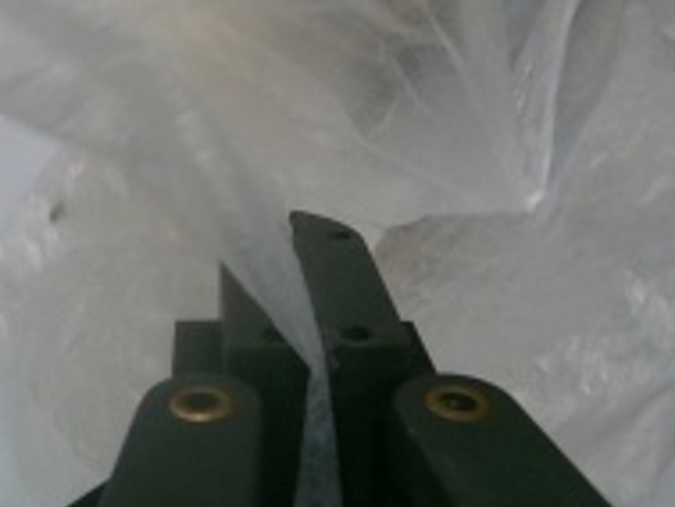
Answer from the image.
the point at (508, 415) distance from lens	73 mm
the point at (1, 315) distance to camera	228 mm
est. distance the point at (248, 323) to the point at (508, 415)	29 mm
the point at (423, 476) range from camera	67 mm
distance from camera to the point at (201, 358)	87 mm
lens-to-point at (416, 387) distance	76 mm
